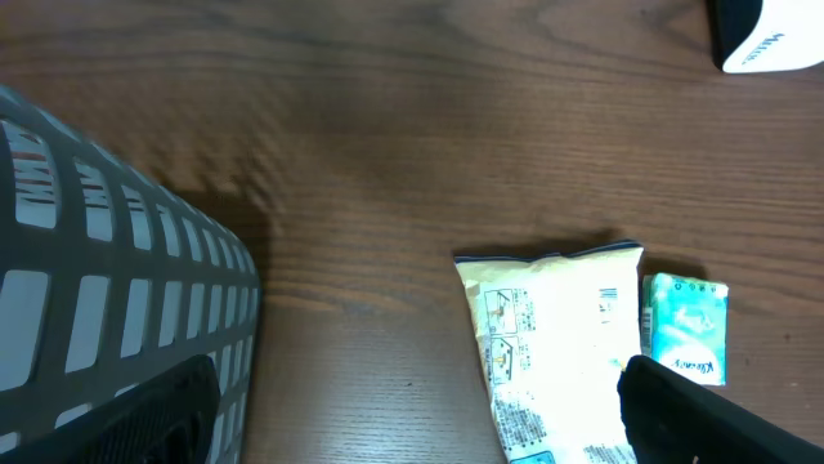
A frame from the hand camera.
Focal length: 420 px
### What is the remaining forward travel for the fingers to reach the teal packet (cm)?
17.4 cm

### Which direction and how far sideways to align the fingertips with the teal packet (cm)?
19.4 cm to the right

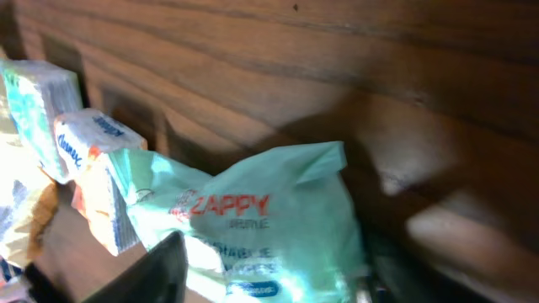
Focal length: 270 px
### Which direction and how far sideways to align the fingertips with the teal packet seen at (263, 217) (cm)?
0.1 cm to the left

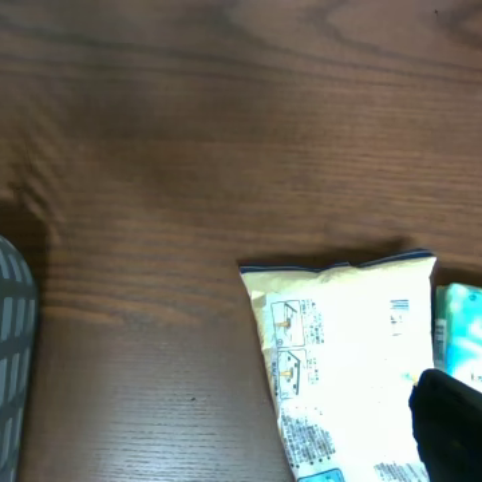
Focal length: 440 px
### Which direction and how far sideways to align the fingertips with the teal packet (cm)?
19.4 cm to the right

